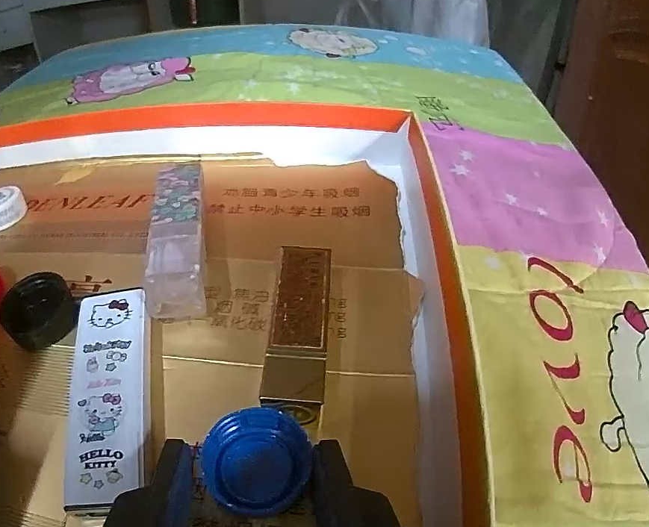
### Find the distance between the blue cap near [257, 457] and the camera. Give it in centimeters.
~11.4 cm.

### Find the distance between the surface at [489, 83] and the camera. Give it in centimeters.
~38.1 cm.

### Looking from the camera, how much further away is the surface at [152, 37] than the surface at [122, 92]? Give it in centimeters.
~13.6 cm.

